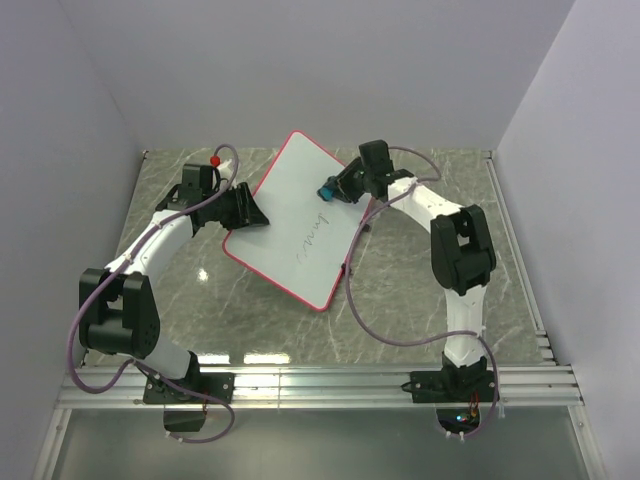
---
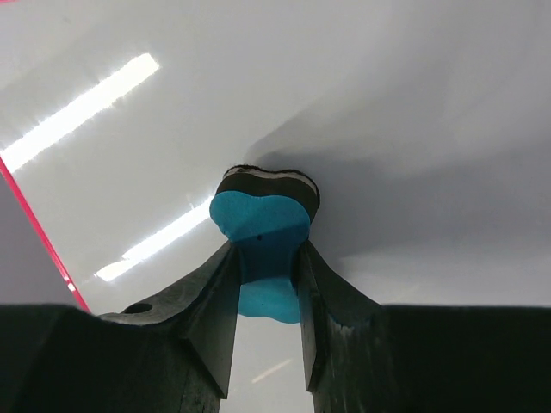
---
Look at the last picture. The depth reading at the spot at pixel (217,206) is 12 cm.
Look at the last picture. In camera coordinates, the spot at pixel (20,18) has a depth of 13 cm.
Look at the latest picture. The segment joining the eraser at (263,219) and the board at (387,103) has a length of 6 cm.
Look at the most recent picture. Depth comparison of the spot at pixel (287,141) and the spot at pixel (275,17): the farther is the spot at pixel (287,141).
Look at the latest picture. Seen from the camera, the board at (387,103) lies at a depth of 12 cm.
